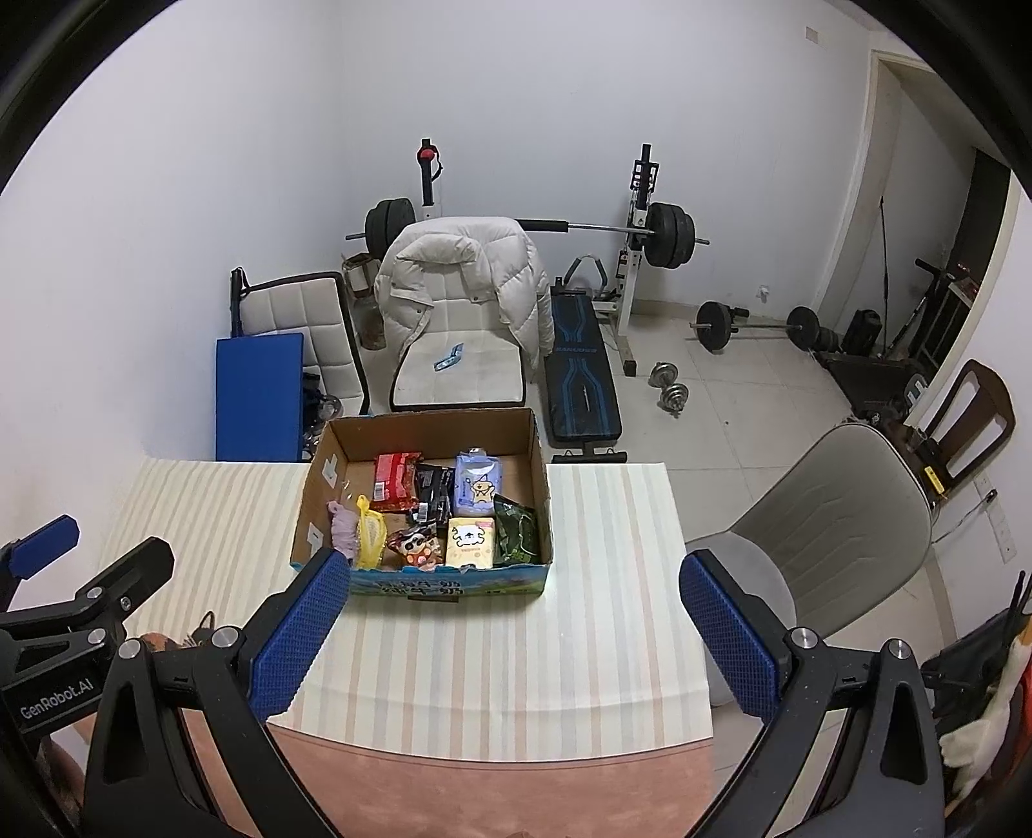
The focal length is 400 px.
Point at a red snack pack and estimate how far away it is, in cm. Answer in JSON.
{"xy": [395, 469], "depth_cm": 58.9}
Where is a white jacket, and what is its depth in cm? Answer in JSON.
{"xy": [496, 257], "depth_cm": 118.1}
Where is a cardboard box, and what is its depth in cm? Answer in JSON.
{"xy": [507, 432], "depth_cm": 61.2}
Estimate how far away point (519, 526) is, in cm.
50.6
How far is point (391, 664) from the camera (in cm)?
43.6
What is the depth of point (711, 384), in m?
1.802
